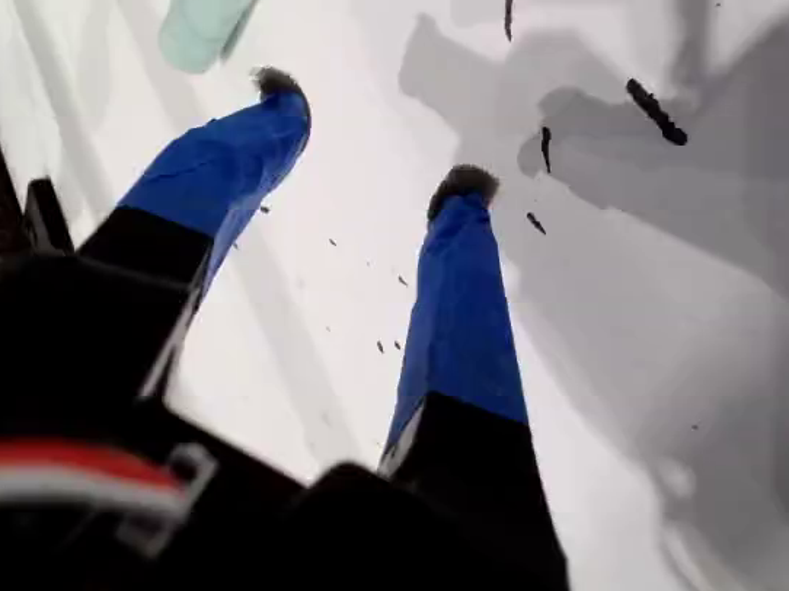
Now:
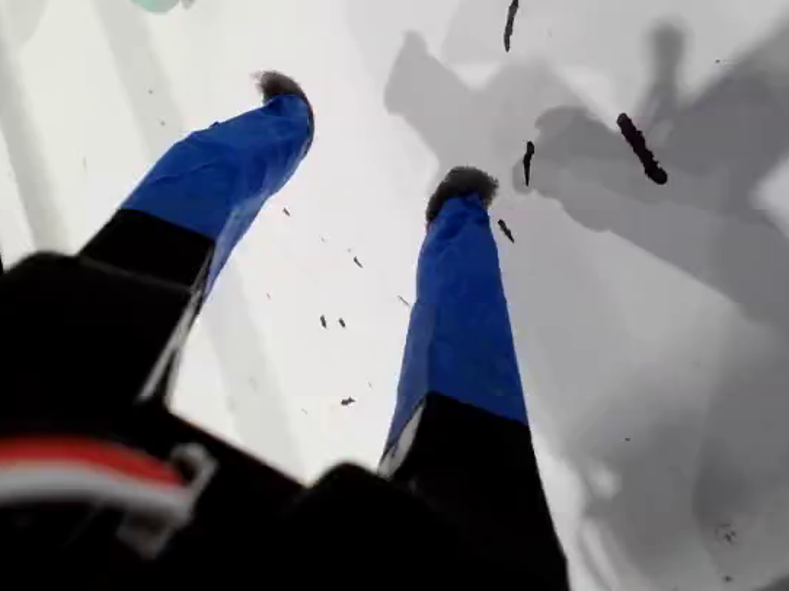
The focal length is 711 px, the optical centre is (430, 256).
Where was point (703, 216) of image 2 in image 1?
[729, 171]
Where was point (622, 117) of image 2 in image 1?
[631, 83]
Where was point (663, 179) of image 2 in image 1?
[682, 140]
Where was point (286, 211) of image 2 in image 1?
[332, 242]
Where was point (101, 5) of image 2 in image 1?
[155, 78]
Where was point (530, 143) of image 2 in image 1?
[545, 129]
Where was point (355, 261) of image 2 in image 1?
[400, 280]
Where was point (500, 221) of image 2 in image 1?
[528, 215]
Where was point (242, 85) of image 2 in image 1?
hidden
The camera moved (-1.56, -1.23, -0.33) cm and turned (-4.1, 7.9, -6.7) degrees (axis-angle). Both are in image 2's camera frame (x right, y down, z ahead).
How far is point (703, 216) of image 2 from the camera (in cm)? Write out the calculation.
Match in image 1: (729, 171)
Lens distortion: small
Without the rotation = (729, 171) rotated by (4.1, -7.9, 6.7) degrees = (632, 153)
Disparity in x = 632 − 703 = -71 px
Pixels from centre = 632 − 430 = 202 px
Depth = (focal length × move right − pixels from centre × move ahead) / disparity = (711 × (-1.56) − 202 × (-0.33)) / (-71) = (-1109.16 − (-66.66)) / (-71) = -1042.5 / (-71) = 14.7 cm
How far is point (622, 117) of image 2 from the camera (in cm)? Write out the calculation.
Match in image 1: (631, 83)
Lens distortion: small
Without the rotation = (631, 83) rotated by (4.1, -7.9, 6.7) degrees = (553, 53)
Disparity in x = 553 − 622 = -69 px
Pixels from centre = 553 − 430 = 123 px
Depth = (focal length × move right − pixels from centre × move ahead) / disparity = (711 × (-1.56) − 123 × (-0.33)) / (-69) = (-1109.16 − (-40.59)) / (-69) = -1068.57 / (-69) = 15.5 cm
